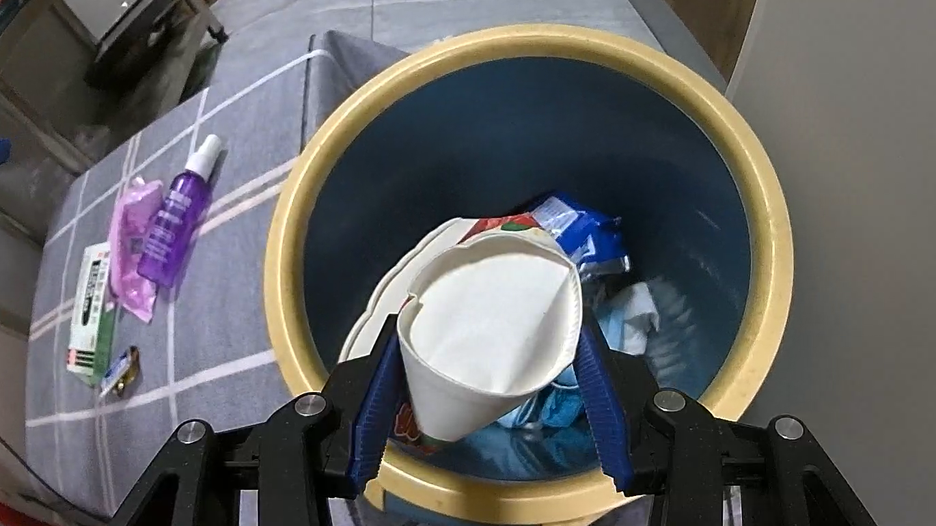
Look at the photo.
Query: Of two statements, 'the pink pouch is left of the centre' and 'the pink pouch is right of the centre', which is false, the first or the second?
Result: The second
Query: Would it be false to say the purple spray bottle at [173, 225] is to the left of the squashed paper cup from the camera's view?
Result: No
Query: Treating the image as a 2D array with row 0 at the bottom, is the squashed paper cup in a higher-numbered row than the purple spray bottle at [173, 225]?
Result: No
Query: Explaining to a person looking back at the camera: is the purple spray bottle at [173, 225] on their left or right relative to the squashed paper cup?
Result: Right
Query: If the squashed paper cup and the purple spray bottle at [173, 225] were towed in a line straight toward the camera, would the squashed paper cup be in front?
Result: Yes
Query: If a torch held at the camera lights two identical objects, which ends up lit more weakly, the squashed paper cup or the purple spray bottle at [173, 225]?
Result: The purple spray bottle
